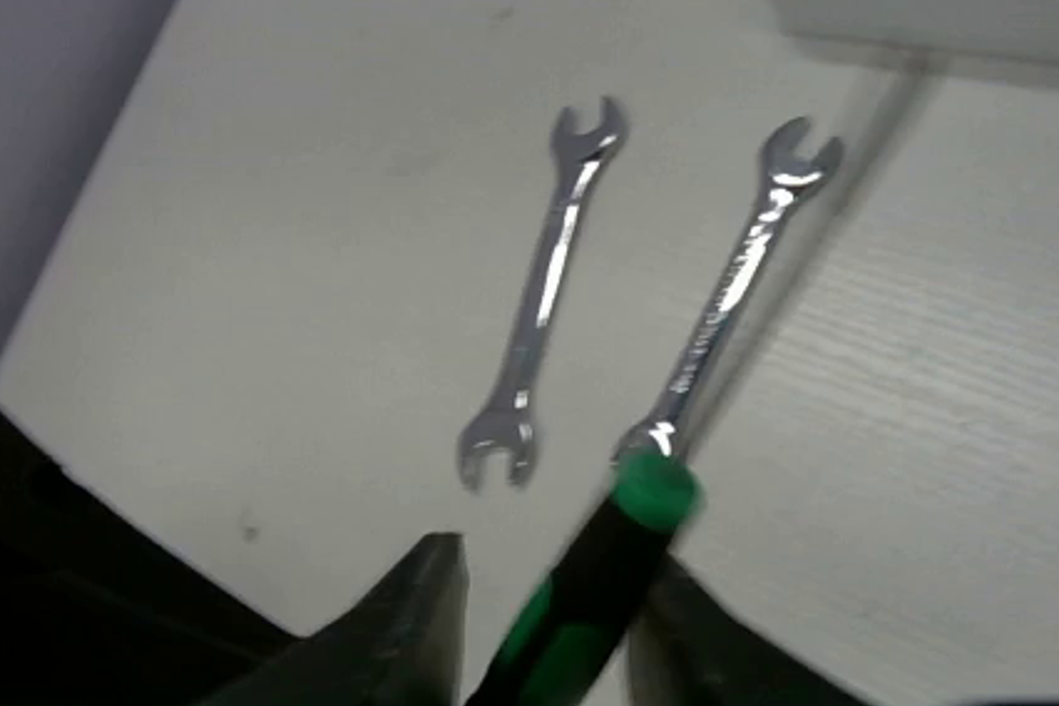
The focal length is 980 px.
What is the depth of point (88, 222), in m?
0.614
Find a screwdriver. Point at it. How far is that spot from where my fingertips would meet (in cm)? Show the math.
Where the fingertips would meet: at (541, 558), depth: about 14.9 cm
Screwdriver: at (568, 630), depth: about 11.5 cm
Forward = object depth - fingertip depth = 11.5 - 14.9 = -3.4 cm
Right of the fingertips: about 0.3 cm
Down from the fingertips: about 0.4 cm
Straight-line distance = sqrt(forward^2 + right^2 + down^2) = sqrt((-3.4)^2 + 0.3^2 + 0.4^2) = 3.4 cm
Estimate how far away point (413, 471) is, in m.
0.415
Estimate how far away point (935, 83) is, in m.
0.339
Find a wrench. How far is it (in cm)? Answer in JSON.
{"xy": [503, 426], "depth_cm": 39.6}
